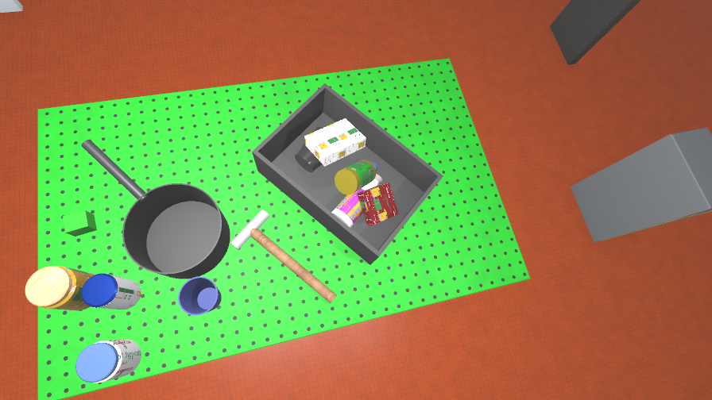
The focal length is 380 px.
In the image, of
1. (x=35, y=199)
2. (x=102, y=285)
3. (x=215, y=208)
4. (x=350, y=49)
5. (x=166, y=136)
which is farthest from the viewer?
(x=350, y=49)

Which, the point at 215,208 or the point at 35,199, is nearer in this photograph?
the point at 215,208

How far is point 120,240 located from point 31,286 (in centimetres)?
19.4

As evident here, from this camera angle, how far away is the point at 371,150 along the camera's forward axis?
41.19 inches

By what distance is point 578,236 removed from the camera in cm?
194.3

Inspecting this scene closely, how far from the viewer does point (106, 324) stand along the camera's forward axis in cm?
83.4

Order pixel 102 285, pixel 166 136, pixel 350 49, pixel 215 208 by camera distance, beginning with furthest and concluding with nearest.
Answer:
pixel 350 49 → pixel 166 136 → pixel 215 208 → pixel 102 285

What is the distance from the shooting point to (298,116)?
937 millimetres

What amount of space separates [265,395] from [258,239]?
3.122 feet

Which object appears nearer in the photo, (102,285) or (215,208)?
(102,285)

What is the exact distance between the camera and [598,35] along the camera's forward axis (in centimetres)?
206.3

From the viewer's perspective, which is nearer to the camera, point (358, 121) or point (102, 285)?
point (102, 285)

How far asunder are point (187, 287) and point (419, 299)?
0.539 metres

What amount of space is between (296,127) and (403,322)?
43.12 inches

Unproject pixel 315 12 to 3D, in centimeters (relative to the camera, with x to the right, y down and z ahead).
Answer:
(-23.2, -108.7, 218.4)

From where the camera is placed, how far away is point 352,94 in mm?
1101

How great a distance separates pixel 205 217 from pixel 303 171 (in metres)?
0.272

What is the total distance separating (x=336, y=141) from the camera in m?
0.889

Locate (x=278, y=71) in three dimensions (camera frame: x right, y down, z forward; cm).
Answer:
(-41.6, -68.9, 202.7)

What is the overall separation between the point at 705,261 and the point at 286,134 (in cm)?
232.1

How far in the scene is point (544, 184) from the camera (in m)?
2.015

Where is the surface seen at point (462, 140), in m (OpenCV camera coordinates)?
(0.311, -0.175, 1.099)

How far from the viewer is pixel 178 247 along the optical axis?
2.955 feet
